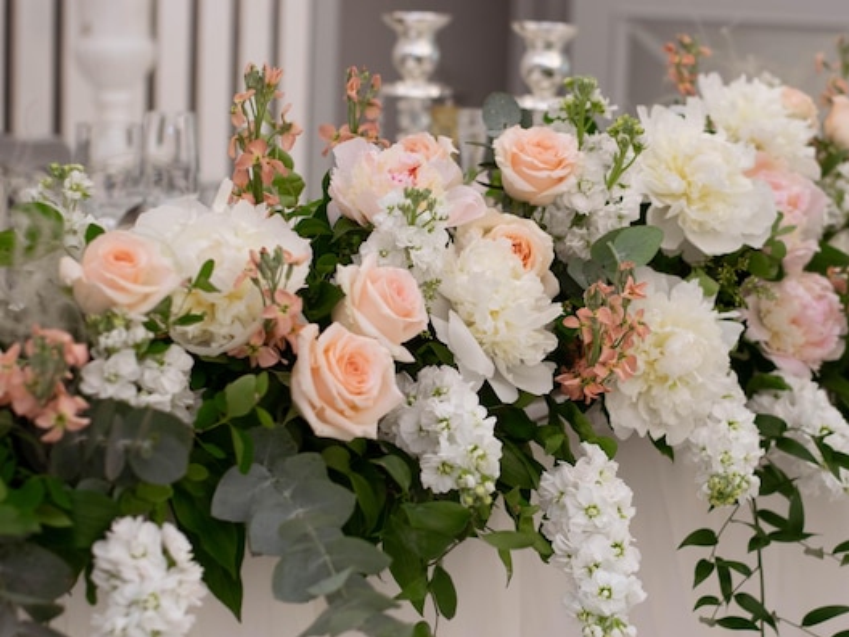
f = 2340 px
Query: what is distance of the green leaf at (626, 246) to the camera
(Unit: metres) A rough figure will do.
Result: Estimated at 2.0 m.
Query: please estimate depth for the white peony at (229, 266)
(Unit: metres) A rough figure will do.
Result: It's 1.7 m away.
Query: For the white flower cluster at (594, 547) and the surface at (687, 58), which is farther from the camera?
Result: The surface at (687, 58), I'd say.
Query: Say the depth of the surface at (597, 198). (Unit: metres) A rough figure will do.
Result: Maybe 2.0 m.
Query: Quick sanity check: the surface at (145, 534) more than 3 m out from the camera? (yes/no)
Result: no
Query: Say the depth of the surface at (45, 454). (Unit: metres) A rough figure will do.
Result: Roughly 1.6 m.
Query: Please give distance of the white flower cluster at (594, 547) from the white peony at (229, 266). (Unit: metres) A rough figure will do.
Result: I'd say 0.4 m.
